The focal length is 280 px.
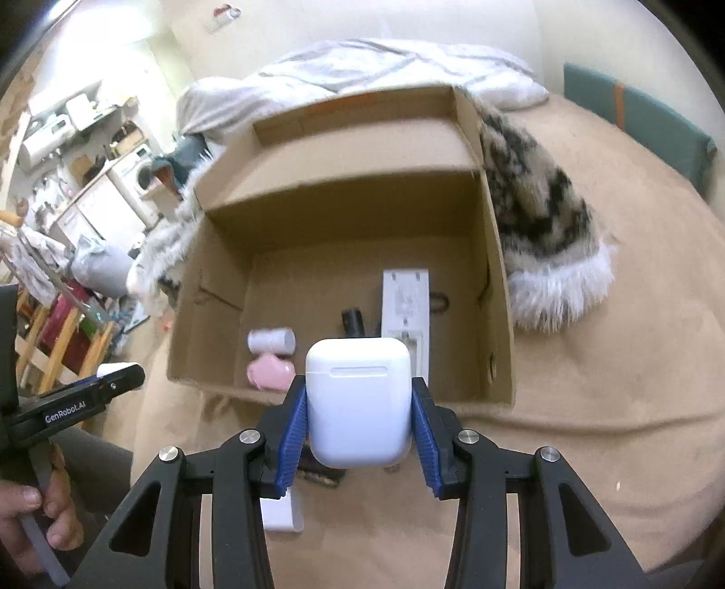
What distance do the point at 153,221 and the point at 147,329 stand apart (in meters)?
1.744

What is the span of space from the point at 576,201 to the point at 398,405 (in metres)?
0.297

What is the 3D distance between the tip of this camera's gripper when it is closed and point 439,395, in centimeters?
13.8

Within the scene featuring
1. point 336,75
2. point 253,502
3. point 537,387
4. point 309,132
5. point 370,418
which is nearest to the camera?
point 253,502

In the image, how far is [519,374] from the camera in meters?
0.231

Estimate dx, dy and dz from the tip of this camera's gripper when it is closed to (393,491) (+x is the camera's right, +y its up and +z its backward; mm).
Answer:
(27, -114, -71)

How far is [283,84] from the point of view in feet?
2.831

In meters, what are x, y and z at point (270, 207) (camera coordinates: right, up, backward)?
(-0.091, 0.107, -0.256)

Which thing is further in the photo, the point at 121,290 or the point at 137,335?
the point at 121,290

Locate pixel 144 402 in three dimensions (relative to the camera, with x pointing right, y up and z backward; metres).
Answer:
(-0.327, -0.133, -0.313)

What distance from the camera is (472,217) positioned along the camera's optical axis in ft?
0.817

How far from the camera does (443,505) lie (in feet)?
0.602

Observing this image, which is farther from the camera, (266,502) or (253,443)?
(266,502)

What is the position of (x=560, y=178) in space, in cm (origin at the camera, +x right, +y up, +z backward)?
(22.4, 15.2, -22.5)

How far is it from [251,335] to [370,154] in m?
0.224

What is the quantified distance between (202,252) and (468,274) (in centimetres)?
28.3

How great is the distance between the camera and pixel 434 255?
0.945ft

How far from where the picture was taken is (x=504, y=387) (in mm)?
160

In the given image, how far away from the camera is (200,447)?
255 millimetres

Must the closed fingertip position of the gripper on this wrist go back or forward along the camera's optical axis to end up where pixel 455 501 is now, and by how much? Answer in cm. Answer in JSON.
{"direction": "forward", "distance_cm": 5.4}

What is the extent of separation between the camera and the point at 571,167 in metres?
0.414

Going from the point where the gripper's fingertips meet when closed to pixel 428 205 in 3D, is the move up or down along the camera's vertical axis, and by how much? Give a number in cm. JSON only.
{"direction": "up", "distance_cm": 13.8}

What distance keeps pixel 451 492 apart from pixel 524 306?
0.217 m

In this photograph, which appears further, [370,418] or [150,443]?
[150,443]

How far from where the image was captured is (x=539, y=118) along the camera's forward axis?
0.623 meters

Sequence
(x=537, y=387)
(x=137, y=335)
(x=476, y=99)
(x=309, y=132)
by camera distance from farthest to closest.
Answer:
(x=137, y=335) > (x=309, y=132) > (x=476, y=99) > (x=537, y=387)

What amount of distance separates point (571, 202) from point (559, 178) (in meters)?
0.030
